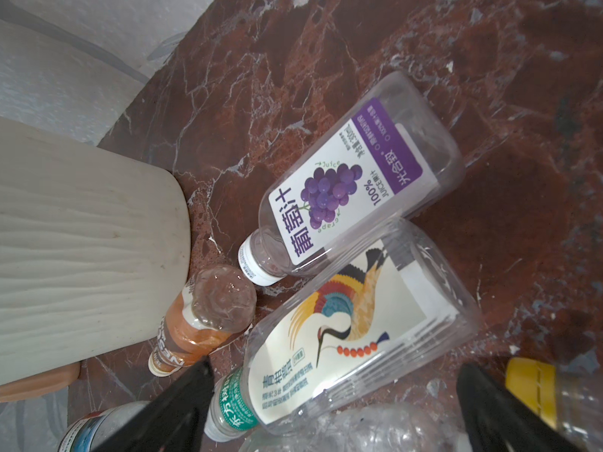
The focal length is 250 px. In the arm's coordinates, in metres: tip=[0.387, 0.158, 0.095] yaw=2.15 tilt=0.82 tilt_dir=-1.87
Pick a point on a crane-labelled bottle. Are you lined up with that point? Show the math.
Crane-labelled bottle: at (351, 332)
Where the gripper would land, going straight down: (356, 355)
Offset right in the image ≈ -0.003 m
Offset up in the image ≈ 0.009 m
Image right, in the arm's axes = (cos(yaw), sin(yaw)) = (cos(2.15), sin(2.15)) = (-0.547, 0.837)
Image up, in the arm's axes = (-sin(yaw), cos(yaw)) = (-0.837, -0.547)
Move = offset right × image right + offset up × image up = -0.003 × (-0.547, 0.837) + 0.009 × (-0.837, -0.547) = (-0.006, -0.007) m
Target = tip + move = (0.387, 0.158) + (-0.006, -0.007) = (0.381, 0.151) m
Length of the move = √((-0.006)² + (-0.007)²) = 0.009 m
Lined up (within 0.02 m)? 0.009 < 0.02, so yes
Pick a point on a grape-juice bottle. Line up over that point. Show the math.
Grape-juice bottle: at (355, 184)
Where the gripper would land, going straight down: (356, 355)
Offset right in the image ≈ -0.011 m
Offset up in the image ≈ 0.080 m
Image right, in the arm's axes = (cos(yaw), sin(yaw)) = (cos(2.15), sin(2.15)) = (-0.547, 0.837)
Image up, in the arm's axes = (-sin(yaw), cos(yaw)) = (-0.837, -0.547)
Move = offset right × image right + offset up × image up = -0.011 × (-0.547, 0.837) + 0.080 × (-0.837, -0.547) = (-0.061, -0.053) m
Target = tip + move = (0.387, 0.158) + (-0.061, -0.053) = (0.326, 0.105) m
Length of the move = √((-0.061)² + (-0.053)²) = 0.081 m
Lined up before the move (within 0.02 m)? 0.081 ≥ 0.02, so no
